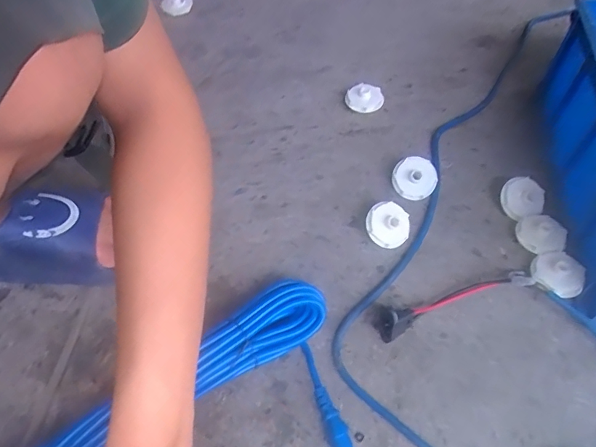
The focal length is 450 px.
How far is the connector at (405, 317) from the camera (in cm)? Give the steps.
Opposite edges: (377, 328), (521, 271)
True span ~ 16.1 cm
Span in pixels = sqrt((521 - 377)**2 + (328 - 271)**2) = 155 px
Distance from the camera = focal length * true span / span in pixels = 450 * 16.1 / 155 = 46.7 cm
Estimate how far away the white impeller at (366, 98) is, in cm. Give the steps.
Opposite edges: (344, 99), (384, 99)
True span ~ 5.9 cm
Span in pixels = 384 - 344 = 40 px
Distance from the camera = focal length * true span / span in pixels = 450 * 5.9 / 40 = 66.4 cm
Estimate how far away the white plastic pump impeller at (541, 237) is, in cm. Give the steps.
Opposite edges: (515, 234), (567, 234)
True span ~ 6.1 cm
Span in pixels = 567 - 515 = 52 px
Distance from the camera = focal length * true span / span in pixels = 450 * 6.1 / 52 = 52.8 cm
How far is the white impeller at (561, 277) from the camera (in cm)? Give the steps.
Opposite edges: (530, 275), (585, 275)
True span ~ 6.1 cm
Span in pixels = 585 - 530 = 55 px
Distance from the camera = focal length * true span / span in pixels = 450 * 6.1 / 55 = 49.9 cm
